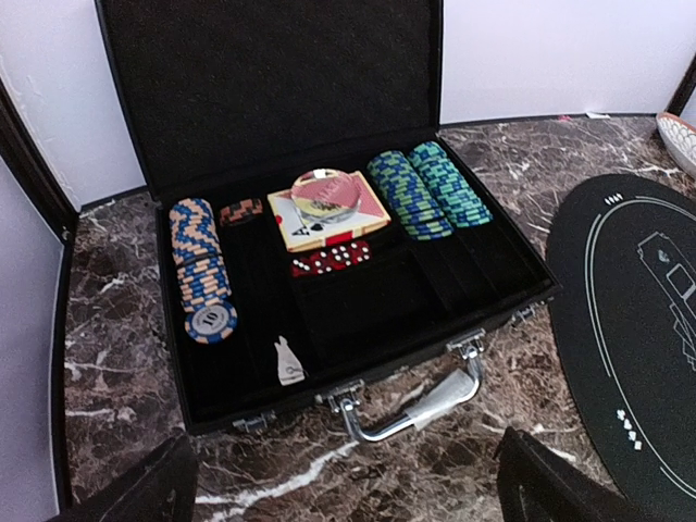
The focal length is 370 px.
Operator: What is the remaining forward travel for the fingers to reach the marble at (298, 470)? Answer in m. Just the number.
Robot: 0.082
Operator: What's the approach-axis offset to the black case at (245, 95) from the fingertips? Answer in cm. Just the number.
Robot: 25.9
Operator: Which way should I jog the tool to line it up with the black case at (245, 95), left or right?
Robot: left
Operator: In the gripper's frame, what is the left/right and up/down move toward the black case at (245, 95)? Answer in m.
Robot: left: 0.084 and up: 0.099
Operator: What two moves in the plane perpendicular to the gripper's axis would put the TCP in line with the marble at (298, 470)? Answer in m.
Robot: left: 0.029 and down: 0.127
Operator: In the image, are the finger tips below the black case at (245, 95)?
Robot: yes
